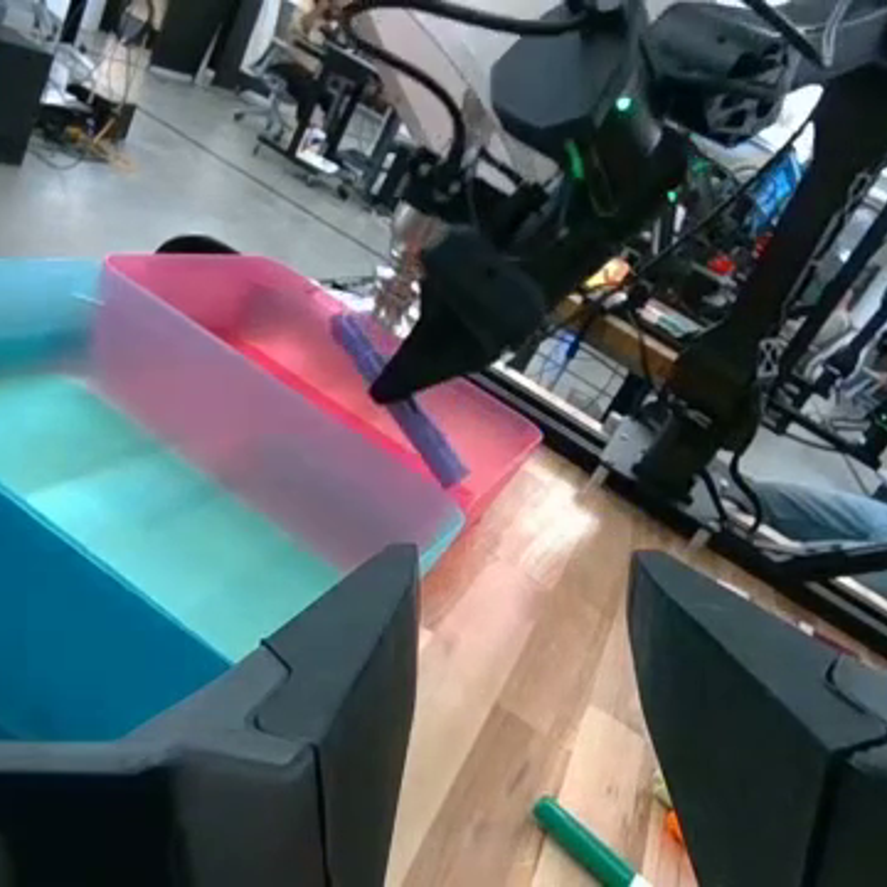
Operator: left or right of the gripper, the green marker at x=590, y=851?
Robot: Right
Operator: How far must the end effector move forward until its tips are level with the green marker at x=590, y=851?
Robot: Approx. 15.0 cm
